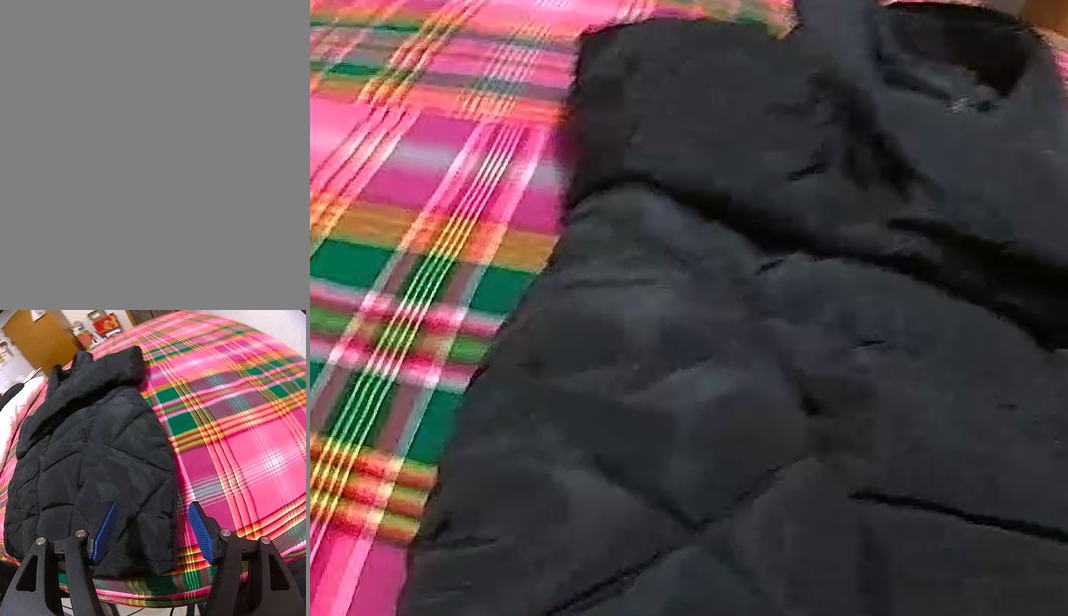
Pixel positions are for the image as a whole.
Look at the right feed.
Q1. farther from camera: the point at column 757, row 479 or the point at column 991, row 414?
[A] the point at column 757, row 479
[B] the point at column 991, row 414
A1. B

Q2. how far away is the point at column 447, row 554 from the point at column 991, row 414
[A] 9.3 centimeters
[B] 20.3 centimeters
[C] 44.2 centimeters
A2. B

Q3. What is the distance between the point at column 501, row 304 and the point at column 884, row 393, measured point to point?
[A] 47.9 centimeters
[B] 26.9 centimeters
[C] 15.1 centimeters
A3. C

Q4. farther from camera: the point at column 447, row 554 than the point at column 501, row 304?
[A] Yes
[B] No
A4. B

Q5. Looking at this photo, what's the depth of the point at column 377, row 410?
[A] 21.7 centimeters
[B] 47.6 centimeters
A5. A

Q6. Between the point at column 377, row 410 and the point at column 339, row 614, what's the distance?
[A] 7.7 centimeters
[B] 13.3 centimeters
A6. A

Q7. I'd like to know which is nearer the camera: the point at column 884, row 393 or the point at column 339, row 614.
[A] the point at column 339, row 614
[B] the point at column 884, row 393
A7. A

